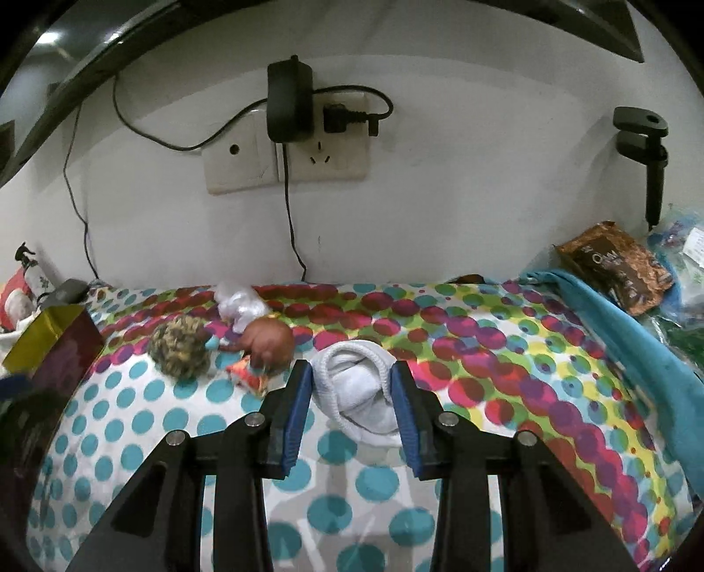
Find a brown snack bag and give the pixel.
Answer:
(616, 273)

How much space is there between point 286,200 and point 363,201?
0.249 ft

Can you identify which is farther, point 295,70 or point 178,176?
point 178,176

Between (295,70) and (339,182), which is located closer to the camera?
(295,70)

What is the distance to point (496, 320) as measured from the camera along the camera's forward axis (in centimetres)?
23.4

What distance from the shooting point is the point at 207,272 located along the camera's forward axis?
1.010 ft

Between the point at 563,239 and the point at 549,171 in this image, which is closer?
the point at 549,171

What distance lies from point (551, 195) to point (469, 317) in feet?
0.581

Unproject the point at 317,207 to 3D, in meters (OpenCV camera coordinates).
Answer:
(-0.033, -0.092, 0.258)

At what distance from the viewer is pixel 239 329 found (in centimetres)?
23.4

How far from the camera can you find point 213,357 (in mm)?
212

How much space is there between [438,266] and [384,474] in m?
0.223

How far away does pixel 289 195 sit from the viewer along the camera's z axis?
9.91 inches

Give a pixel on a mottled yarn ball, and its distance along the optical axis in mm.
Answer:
[181, 346], 169 mm

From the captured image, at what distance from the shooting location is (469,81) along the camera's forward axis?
0.174 meters

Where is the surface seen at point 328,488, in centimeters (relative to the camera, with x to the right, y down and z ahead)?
(-1.2, 10.7, 12.6)

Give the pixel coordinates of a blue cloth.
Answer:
[638,335]

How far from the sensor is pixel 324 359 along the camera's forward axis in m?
0.127

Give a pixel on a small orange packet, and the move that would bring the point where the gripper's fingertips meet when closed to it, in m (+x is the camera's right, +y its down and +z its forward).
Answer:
[249, 374], offset (-0.070, 0.015, 0.042)

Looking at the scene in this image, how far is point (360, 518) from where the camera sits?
109 millimetres

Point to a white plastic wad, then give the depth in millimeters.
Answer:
(238,304), 232 millimeters

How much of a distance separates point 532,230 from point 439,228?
0.385 ft

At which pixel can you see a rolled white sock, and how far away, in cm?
(357, 387), 12.7 cm
